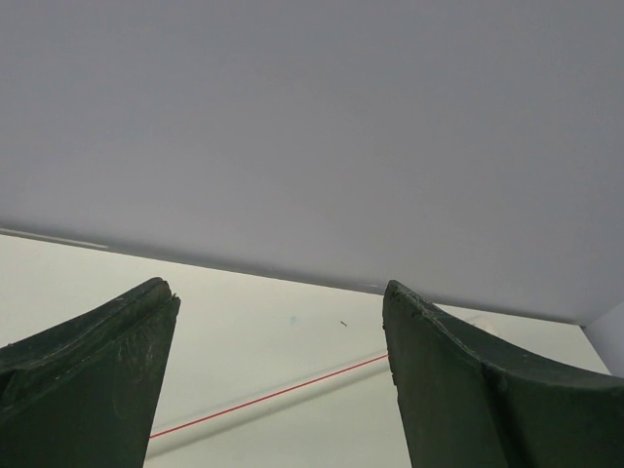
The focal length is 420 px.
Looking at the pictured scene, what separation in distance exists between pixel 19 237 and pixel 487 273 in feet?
2.416

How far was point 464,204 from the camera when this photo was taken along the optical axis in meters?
0.624

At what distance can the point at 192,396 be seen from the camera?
0.484 m

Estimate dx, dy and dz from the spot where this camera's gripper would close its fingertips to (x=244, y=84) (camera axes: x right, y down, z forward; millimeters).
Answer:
(-61, -180, 306)

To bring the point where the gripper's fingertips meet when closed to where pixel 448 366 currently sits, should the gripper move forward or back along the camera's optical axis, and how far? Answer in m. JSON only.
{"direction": "back", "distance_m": 0.066}

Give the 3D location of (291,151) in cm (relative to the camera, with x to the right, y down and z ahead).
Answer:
(-2.6, -10.2, 52.3)

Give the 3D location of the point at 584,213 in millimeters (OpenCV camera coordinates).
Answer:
(422, -32, 673)

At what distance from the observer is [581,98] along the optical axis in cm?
52.4

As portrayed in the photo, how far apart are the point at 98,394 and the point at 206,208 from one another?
19.44 inches

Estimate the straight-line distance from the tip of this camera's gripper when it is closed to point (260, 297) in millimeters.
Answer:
487

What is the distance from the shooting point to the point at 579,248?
0.738 m

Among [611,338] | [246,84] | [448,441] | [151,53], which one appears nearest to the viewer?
[448,441]

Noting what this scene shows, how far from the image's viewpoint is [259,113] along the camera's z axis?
1.576 feet

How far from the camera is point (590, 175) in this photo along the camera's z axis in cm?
61.7

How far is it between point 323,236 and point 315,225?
2.6cm

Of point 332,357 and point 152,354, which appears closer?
point 152,354

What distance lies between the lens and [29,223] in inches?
21.77

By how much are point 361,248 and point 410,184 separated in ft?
0.437

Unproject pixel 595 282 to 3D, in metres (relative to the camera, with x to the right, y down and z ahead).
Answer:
(0.534, 0.091, 0.819)

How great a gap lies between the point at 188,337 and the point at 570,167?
569 millimetres

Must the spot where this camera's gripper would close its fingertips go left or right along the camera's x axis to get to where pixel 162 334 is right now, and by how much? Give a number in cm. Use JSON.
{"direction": "left", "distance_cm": 3.5}

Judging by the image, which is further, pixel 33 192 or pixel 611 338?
pixel 611 338

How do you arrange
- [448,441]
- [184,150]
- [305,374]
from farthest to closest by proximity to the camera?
[305,374]
[184,150]
[448,441]

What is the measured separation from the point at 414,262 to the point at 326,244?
6.37 inches

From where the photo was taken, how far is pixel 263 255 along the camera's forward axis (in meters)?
0.650

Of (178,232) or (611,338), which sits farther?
(611,338)

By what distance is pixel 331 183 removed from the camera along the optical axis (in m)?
0.567
